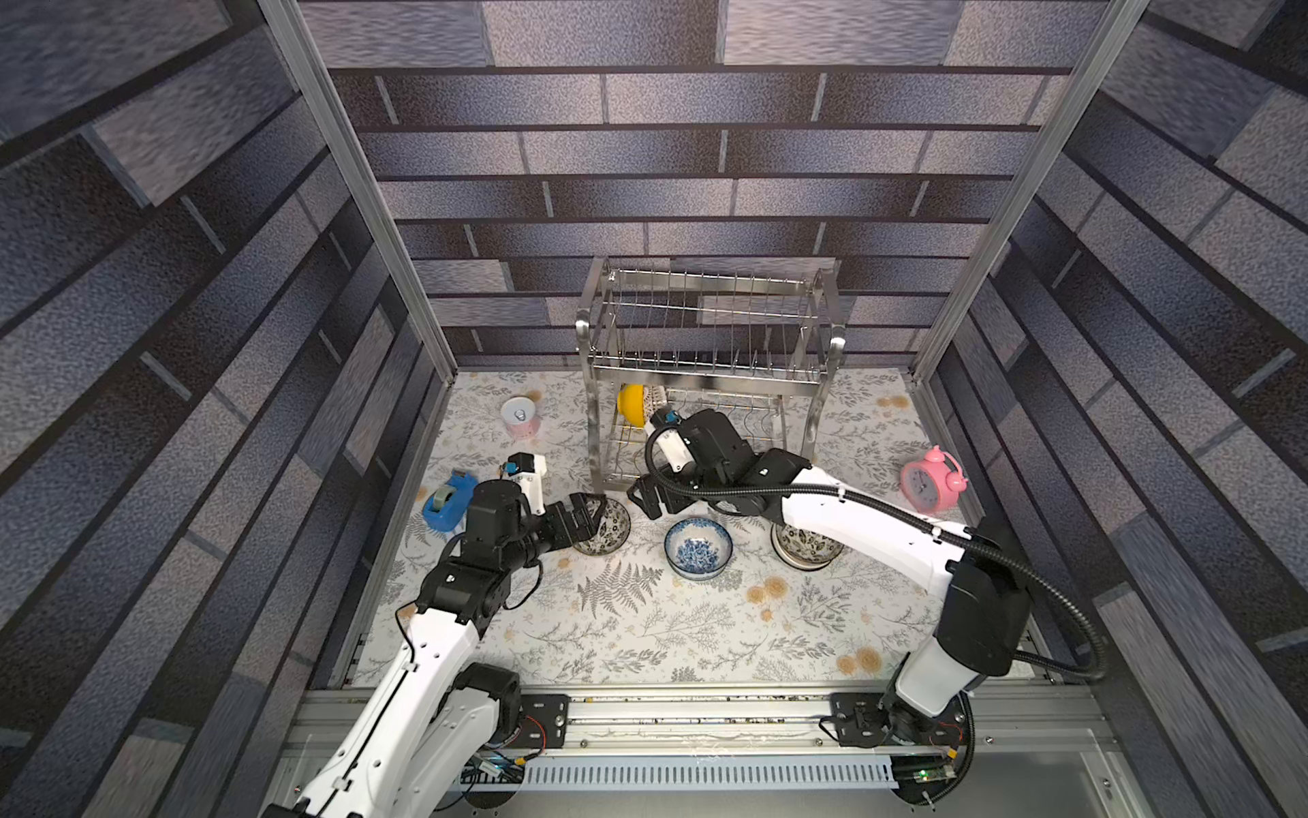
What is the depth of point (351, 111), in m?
0.820
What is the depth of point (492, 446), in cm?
109.4
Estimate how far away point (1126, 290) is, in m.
0.713
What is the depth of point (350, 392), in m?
0.888
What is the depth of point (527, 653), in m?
0.821
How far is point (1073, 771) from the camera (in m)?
0.732
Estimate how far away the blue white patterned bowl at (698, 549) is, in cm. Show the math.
Real span ≈ 12.0 cm
Edge pixels: (664, 549), (732, 549)
Span in pixels = 732 - 664 = 68 px
Focal length ≈ 490 px
Depth = focal length * real span / span in pixels = 490 * 12.0 / 68 = 86.5 cm
